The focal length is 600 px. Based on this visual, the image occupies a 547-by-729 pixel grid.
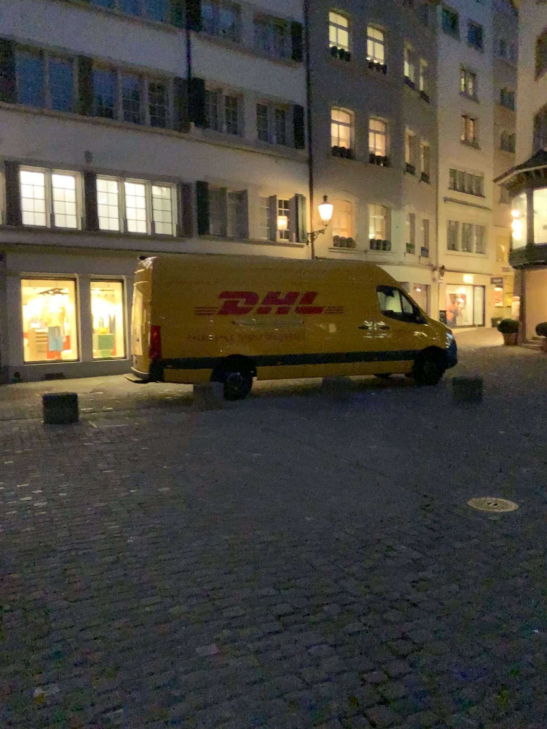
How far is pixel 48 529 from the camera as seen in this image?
393cm

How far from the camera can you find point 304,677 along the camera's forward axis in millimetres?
2246

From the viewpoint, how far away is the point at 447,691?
214cm

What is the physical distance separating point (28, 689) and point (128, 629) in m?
0.49

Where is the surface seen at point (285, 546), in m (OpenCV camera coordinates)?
(0.07, 1.11, 3.51)

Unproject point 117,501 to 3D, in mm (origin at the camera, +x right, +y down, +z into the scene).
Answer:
(-1157, 1077, 4492)

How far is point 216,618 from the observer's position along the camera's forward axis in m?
2.69

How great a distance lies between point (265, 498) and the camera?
4.50 metres

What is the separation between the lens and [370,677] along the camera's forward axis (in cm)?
223

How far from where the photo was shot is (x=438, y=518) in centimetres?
390

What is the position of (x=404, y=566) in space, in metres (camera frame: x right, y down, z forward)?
(0.70, 1.11, 3.18)

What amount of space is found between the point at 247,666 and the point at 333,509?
1.93 metres

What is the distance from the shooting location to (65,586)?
3.08 meters

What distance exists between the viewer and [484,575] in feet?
9.98

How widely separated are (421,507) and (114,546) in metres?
2.05
